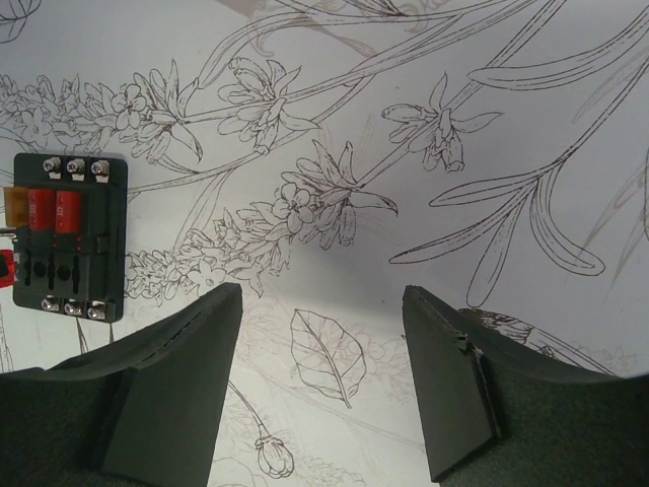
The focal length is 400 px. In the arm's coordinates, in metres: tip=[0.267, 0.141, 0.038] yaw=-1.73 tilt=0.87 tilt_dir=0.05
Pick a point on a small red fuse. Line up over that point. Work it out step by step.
Small red fuse: at (68, 200)
Where the gripper would land: (333, 283)
Error right in the image ≈ -0.117 m
Error up in the image ≈ 0.038 m
Image right, in the arm's axes = (cos(yaw), sin(yaw)) = (cos(-1.73), sin(-1.73)) = (-0.159, -0.987)
Image up, in the arm's axes = (-sin(yaw), cos(yaw)) = (0.987, -0.159)
Move = error right × image right + error up × image up = -0.117 × (-0.159, -0.987) + 0.038 × (0.987, -0.159) = (0.056, 0.109) m
Goal = tip + move = (0.267, 0.141) + (0.056, 0.109) = (0.323, 0.250) m
Length of the move = √(0.056² + 0.109²) = 0.123 m
Already lined up (within 0.02 m)? 0.123 ≥ 0.02, so no
